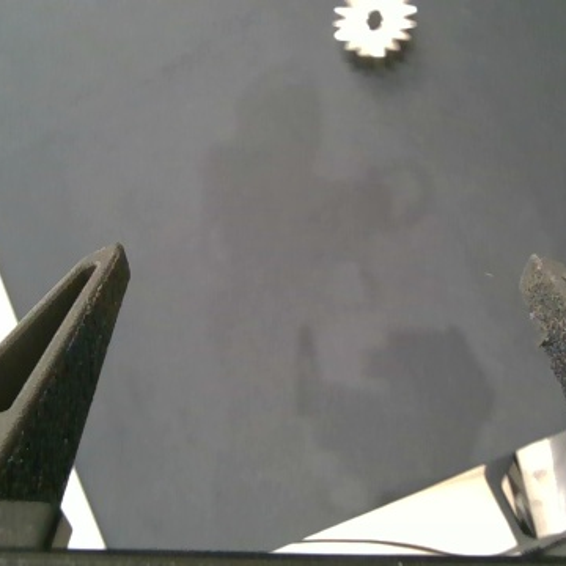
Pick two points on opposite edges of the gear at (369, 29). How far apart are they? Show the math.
Real size ~ 4.8 cm
Opposite edges: (338, 29), (409, 29)
Apparent size = 409 - 338 = 71 px
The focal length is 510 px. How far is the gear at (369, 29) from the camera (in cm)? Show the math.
Distance = focal length * real size / apparent size = 510 * 4.8 / 71 = 34.5 cm
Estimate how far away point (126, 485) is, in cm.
39.9
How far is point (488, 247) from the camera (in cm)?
35.6
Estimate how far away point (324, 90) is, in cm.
38.5
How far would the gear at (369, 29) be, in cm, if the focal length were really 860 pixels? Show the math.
Distance = focal length * real size / apparent size = 860 * 4.8 / 71 = 58.1 cm
